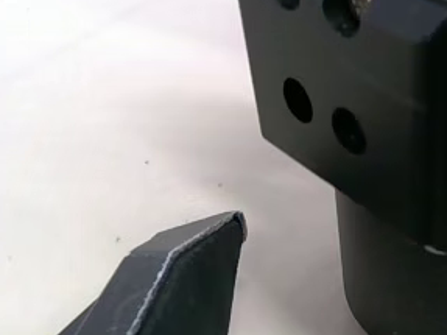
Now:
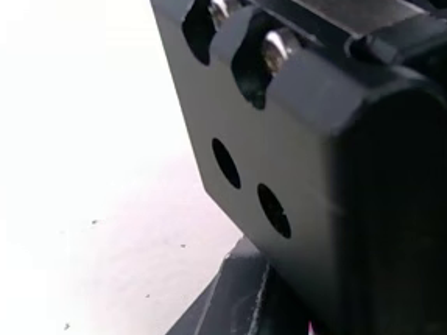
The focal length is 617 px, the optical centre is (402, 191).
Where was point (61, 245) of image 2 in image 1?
[112, 178]
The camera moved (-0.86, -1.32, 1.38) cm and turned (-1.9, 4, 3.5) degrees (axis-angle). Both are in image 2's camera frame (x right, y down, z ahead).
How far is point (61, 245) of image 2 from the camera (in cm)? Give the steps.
In image 1: (112, 178)
Lens distortion: small
Without the rotation = (112, 178) rotated by (1.9, -4, -3.5) degrees = (56, 176)
Shift in y = 176 - 245 = -69 px
Pixels from centre = 176 - 191 = -15 px
Depth = (focal length * move down - pixels from centre * move ahead) / shift = (617 * (-1.32) - (-15) * 1.38) / (-69) = (-814.44 - (-20.7)) / (-69) = -793.74 / (-69) = 11.5 cm
